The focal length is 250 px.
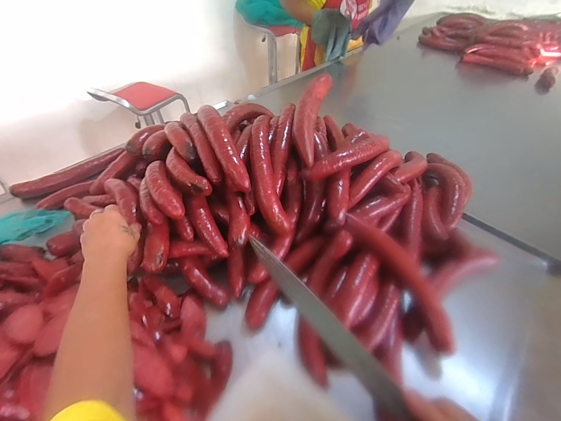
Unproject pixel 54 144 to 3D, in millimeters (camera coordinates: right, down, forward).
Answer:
(-1425, -419, 1591)

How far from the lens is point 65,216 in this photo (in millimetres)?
586

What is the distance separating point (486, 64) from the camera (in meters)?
1.358

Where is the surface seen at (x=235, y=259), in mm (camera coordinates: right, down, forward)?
(-87, 96, 489)

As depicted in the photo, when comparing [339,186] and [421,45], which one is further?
[421,45]

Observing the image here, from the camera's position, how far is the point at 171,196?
0.427 meters

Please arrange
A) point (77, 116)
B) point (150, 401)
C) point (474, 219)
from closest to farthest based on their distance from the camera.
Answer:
point (150, 401) → point (474, 219) → point (77, 116)

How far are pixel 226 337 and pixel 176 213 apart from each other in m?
0.237

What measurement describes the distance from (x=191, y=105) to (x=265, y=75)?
807mm

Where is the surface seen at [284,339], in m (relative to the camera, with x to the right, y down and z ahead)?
(0.007, 0.226, 0.442)

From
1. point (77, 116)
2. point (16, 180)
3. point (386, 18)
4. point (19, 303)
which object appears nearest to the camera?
point (19, 303)

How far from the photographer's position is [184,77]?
203.5 centimetres

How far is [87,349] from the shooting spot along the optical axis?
240 millimetres

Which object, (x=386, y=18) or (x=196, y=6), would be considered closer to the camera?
(x=386, y=18)

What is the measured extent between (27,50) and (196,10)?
3.554ft

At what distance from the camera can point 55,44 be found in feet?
4.816

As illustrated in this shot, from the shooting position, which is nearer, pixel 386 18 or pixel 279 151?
pixel 279 151

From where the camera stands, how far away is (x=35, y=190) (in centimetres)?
65.8

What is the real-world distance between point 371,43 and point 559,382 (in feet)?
5.951

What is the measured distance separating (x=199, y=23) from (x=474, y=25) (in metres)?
1.824

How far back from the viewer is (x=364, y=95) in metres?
1.653

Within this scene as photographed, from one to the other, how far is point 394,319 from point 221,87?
2.396 m

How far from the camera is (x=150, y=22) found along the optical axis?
174.5 centimetres
